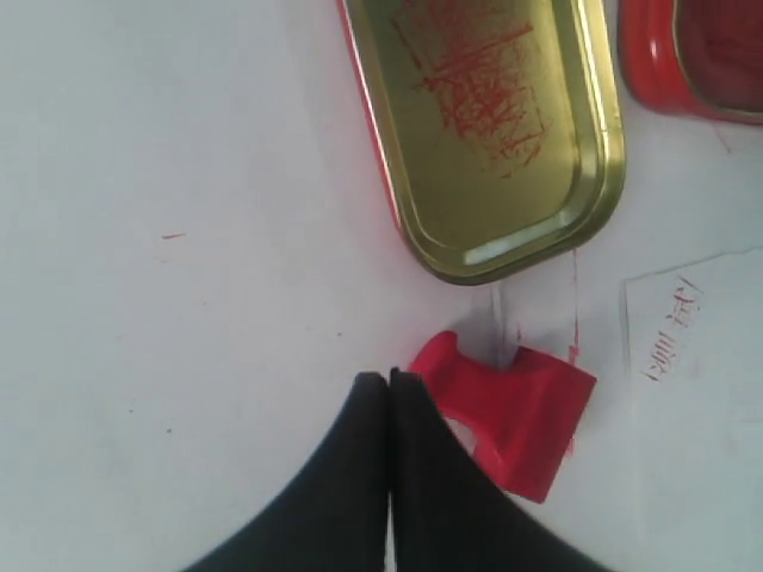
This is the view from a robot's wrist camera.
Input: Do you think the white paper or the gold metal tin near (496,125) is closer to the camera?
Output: the gold metal tin
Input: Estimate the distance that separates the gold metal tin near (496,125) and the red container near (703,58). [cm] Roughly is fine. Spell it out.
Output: eight centimetres
